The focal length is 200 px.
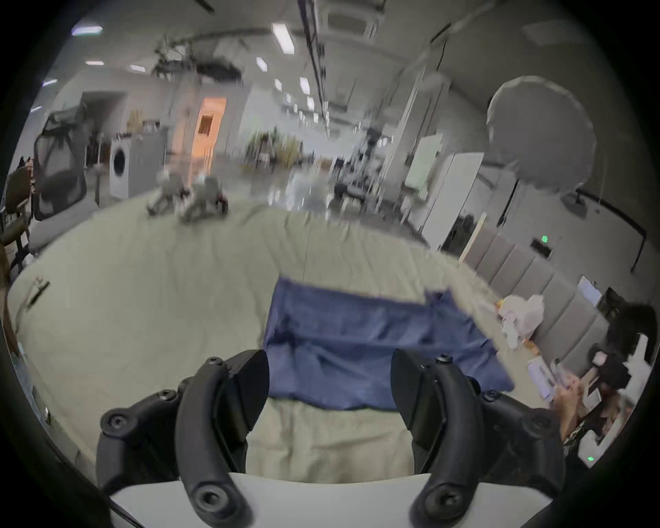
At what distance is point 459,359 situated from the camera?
39.6cm

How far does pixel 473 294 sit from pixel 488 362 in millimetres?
483

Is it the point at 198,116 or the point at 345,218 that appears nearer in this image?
the point at 345,218

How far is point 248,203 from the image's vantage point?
816mm

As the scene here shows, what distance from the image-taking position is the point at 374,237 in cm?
98.0

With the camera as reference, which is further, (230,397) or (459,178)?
(459,178)

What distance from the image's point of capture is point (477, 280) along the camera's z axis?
0.995 meters

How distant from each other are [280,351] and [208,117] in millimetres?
8057

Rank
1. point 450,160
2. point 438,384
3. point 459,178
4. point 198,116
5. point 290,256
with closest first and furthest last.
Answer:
point 438,384
point 290,256
point 459,178
point 450,160
point 198,116

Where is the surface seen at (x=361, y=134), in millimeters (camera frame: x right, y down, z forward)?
(1124, -4712, 5994)

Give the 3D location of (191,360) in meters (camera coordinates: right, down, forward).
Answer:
(-0.201, 0.140, 0.214)

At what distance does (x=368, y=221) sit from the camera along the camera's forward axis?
128.83 inches

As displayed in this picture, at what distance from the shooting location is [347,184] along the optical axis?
156.66 inches

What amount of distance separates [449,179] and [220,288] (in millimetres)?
3855

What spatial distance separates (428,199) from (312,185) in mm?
2792

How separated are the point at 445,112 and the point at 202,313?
7443 millimetres

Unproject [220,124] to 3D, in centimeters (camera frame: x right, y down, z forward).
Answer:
(-384.7, -489.8, 495.2)

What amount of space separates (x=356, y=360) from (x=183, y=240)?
52.2cm

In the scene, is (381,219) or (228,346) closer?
(228,346)

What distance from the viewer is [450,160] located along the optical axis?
3023mm

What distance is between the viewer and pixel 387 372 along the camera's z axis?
303mm

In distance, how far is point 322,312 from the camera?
1.291ft

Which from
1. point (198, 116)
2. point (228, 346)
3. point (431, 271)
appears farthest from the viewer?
point (198, 116)
